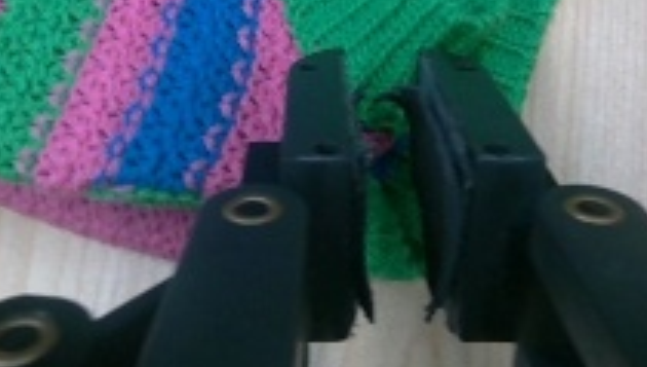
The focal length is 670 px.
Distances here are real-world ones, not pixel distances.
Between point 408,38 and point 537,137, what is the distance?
0.03 metres

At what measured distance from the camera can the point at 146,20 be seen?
111 millimetres

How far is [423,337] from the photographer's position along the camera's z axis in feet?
0.38

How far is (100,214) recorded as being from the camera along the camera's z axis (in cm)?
11.9

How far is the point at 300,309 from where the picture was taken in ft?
0.20

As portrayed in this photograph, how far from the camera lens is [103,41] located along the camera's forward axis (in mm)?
109

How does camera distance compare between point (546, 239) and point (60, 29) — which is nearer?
point (546, 239)

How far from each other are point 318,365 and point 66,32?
7.1 cm

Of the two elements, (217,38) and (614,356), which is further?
(217,38)

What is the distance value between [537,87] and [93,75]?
0.08 metres

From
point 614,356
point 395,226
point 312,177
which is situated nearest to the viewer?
point 614,356

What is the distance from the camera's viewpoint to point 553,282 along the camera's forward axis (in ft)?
0.23

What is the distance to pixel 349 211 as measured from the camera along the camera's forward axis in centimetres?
7.9

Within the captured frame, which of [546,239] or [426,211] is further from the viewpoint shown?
[426,211]

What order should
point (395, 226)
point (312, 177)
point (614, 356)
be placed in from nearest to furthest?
point (614, 356) → point (312, 177) → point (395, 226)

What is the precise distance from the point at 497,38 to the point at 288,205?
0.06 metres

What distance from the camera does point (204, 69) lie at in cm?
10.7

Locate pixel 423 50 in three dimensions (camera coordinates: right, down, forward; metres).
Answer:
(0.015, -0.020, 0.099)

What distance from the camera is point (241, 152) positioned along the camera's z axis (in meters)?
0.10

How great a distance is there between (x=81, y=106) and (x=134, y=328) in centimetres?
4.9

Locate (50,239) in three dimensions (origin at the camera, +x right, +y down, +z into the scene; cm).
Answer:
(-5.5, 1.1, 13.7)

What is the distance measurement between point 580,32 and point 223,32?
0.218 ft

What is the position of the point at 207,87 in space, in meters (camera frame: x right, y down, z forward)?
(-0.018, -0.015, 0.106)
